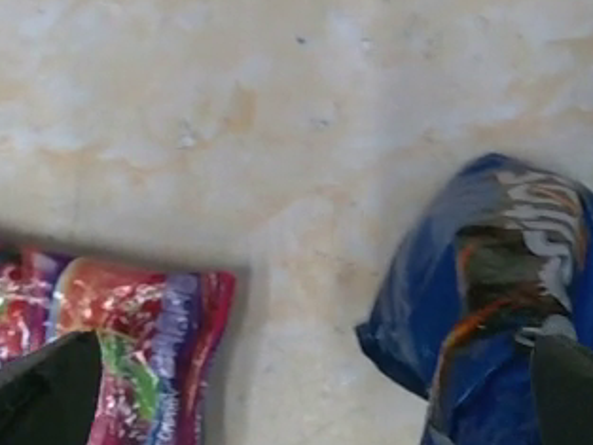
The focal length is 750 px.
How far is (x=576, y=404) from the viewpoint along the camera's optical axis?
0.390 feet

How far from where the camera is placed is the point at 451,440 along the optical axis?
0.488 feet

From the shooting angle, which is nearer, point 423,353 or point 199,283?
point 423,353

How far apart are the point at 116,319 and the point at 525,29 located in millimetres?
195

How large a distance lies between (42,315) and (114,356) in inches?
1.32

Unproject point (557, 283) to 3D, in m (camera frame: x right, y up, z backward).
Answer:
(0.062, -0.014, -0.173)

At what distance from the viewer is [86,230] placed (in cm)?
32.3

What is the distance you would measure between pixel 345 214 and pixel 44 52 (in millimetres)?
149

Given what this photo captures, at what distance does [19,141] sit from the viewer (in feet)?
1.081

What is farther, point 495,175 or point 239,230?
point 239,230

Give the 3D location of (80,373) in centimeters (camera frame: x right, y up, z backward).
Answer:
(-4.0, -2.8, -13.8)

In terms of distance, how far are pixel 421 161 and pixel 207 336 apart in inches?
4.27

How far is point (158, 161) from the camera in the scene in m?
0.316

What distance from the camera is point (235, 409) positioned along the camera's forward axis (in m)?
0.310

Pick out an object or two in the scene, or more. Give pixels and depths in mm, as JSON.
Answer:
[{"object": "chip bag", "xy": [561, 260], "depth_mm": 184}]

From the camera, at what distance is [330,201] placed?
30.2cm

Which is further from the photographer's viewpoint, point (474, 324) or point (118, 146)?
point (118, 146)

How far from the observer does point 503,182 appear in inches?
9.46
